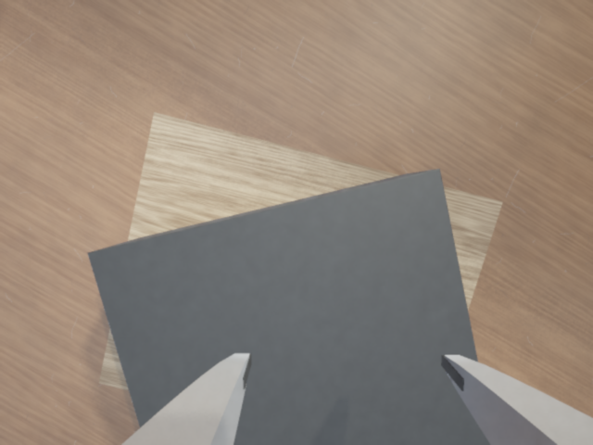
**Question:** How far from the camera would you say the spot at pixel (530, 76) is (inches)?
**Answer:** ~10.2 inches.

**Question:** which one closer to camera, the spot at pixel (200, 137) or the box located at (305, 315)?
**Answer:** The box located at (305, 315).

**Question:** How far does the camera sit from the spot at pixel (452, 416) (inches)?
**Answer:** ~8.5 inches.

**Question:** Is the gap between the camera and the spot at pixel (199, 236) smaller than 10 inches?
**Answer:** Yes.

**Question:** As seen in the photo, which lies farther from the camera: the spot at pixel (215, 287) or the spot at pixel (266, 133)?
**Answer:** The spot at pixel (266, 133).

**Question:** Need depth of the spot at pixel (249, 44) from the camera. Give it in inches.
**Answer:** ~10.4 inches.

